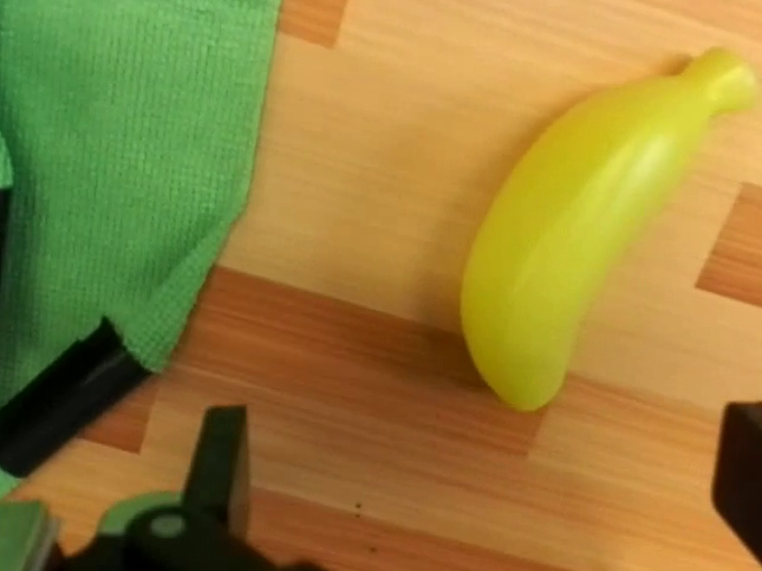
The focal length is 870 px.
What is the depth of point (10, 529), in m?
0.107
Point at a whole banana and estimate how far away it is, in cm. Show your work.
Pixel: (590, 246)
Opposite edges: (476, 368), (675, 73)
Apparent span = √((675 − 476)² + (368 − 73)²) = 356 px
Physical span ≈ 8.1 cm
Depth = focal length × physical span ÷ apparent span = 870 × 8.1 ÷ 356 = 19.8 cm
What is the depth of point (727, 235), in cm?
22.4
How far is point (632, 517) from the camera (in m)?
0.248
